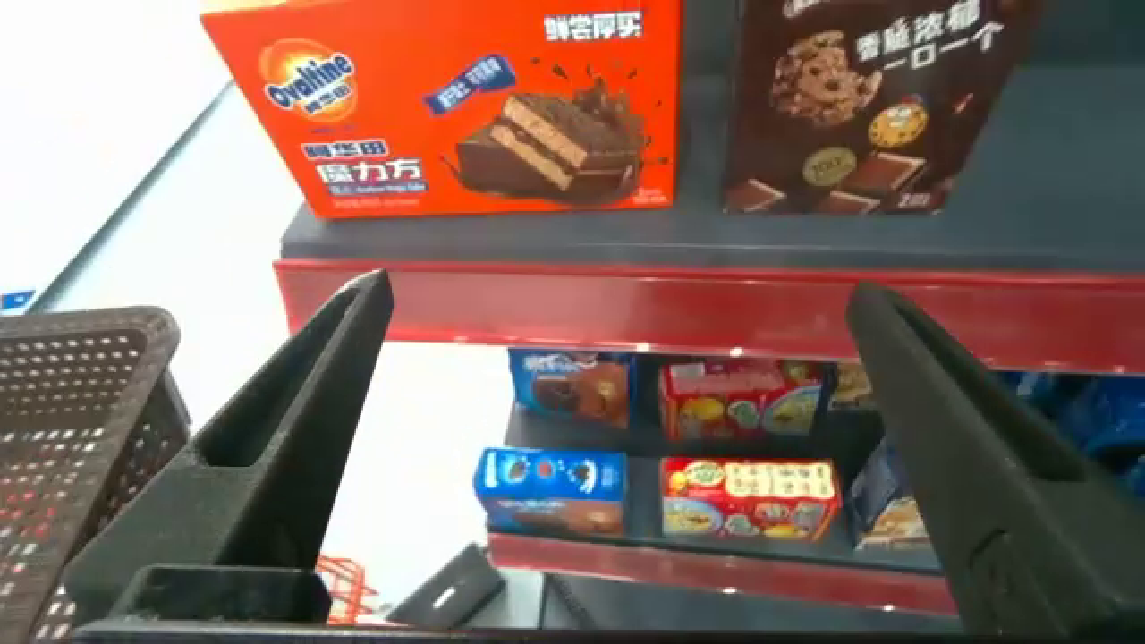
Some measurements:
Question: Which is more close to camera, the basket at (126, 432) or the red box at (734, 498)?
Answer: the basket

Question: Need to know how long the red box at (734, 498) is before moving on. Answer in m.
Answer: 0.139 metres

